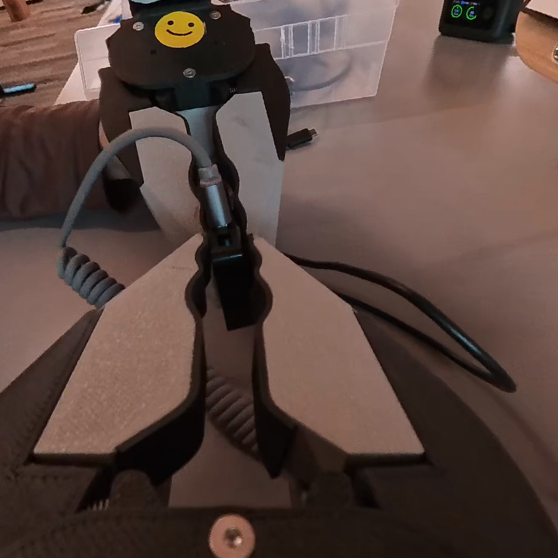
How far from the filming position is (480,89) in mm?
390

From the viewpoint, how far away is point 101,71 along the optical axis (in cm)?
18.1

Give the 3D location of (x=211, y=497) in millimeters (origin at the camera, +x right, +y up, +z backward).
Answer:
(-31, -93, -165)

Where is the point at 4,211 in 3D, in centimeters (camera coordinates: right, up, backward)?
(-22.6, 5.6, -28.7)

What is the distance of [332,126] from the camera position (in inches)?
14.46

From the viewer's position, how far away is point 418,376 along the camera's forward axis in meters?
0.083

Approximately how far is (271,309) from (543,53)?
25.2cm

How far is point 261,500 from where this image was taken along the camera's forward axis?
6.45 inches

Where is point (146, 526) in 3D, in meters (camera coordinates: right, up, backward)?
(-0.018, -0.032, -0.050)

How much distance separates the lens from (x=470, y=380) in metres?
0.197

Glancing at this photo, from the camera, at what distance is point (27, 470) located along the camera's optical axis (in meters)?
0.057

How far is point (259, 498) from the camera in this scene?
16.5 centimetres

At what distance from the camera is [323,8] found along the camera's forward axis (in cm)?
32.6
